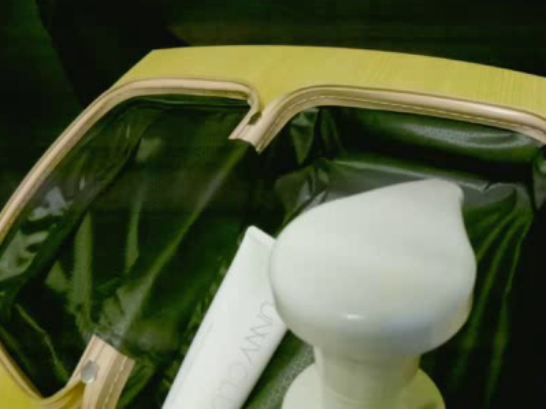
From the viewpoint of this photo, the spot at (233, 73) is 56 cm away.
The distance of the spot at (500, 36) from the spot at (401, 43) is about 14 cm.
From the viewpoint of this photo, the spot at (424, 40) is 56 cm away.
The distance between the lens and the spot at (497, 19) is 50 cm.
Seen from the camera, the spot at (398, 32) lies at a depth of 56 cm.
The spot at (266, 54) appears at a camera distance of 58 cm.
The range from the camera to the spot at (401, 43) is 57 cm.
